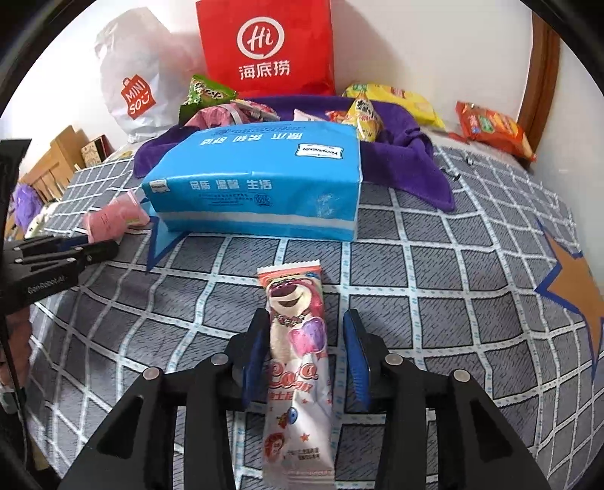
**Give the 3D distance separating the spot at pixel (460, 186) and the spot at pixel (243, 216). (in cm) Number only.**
21.2

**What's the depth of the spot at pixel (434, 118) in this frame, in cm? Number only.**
30.5

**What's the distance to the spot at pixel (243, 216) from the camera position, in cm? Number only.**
15.1

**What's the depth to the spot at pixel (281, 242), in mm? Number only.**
159

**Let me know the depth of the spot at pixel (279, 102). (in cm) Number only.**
33.3

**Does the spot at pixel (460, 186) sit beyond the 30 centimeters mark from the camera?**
no

